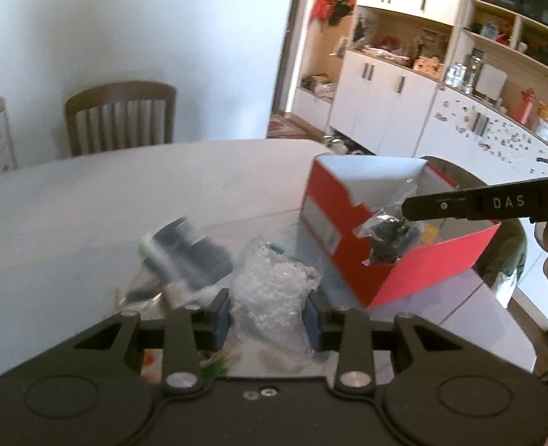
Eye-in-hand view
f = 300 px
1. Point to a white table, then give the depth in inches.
x=79, y=210, 15 inches
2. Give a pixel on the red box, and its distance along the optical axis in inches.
x=328, y=230, 16 inches
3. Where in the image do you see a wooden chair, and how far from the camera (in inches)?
x=122, y=115, 38 inches
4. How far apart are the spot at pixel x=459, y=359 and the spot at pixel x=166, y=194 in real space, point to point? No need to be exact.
18 inches.
